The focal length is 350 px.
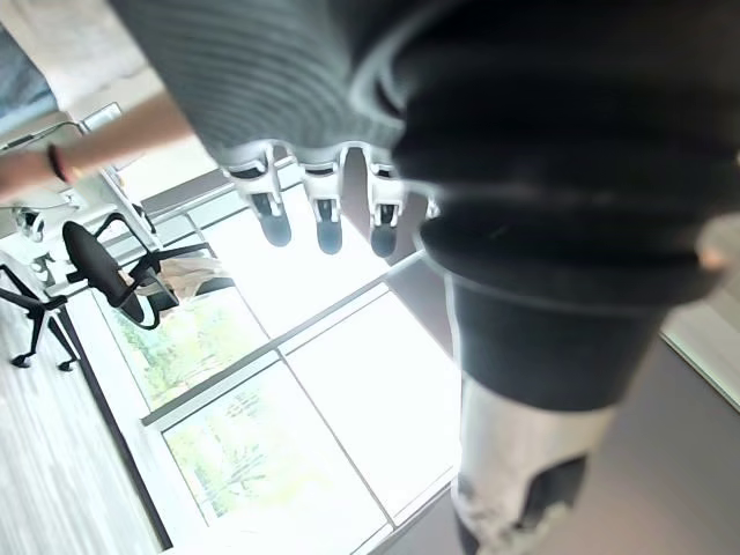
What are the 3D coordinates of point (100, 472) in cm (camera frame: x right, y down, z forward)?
(-108.4, 71.6, 135.6)

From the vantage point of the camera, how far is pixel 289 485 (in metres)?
1.921

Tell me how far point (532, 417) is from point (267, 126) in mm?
94

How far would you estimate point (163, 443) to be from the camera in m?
1.898

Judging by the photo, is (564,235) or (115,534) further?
(115,534)

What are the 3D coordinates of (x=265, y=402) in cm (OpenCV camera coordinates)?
(-67.6, 68.5, 208.8)

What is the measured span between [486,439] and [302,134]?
0.318ft

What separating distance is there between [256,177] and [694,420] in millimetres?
2388

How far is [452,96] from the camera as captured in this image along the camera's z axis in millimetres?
47

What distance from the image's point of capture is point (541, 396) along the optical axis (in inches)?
3.10

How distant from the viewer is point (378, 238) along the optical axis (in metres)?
0.191

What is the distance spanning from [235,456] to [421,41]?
2.285 m

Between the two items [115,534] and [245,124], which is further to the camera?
[115,534]

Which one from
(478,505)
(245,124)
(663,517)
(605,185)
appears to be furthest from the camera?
(663,517)

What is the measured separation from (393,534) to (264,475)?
76.3 centimetres

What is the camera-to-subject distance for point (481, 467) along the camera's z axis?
0.114 m

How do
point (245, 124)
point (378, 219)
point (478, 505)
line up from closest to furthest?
point (245, 124)
point (478, 505)
point (378, 219)

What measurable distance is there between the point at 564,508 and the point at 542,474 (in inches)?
0.78

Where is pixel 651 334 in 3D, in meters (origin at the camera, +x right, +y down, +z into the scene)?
(0.048, 0.008, 0.061)

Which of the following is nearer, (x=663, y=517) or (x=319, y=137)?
(x=319, y=137)

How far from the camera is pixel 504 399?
0.092 m

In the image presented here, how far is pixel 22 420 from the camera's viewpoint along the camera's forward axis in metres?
1.139

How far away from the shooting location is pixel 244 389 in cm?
210.7
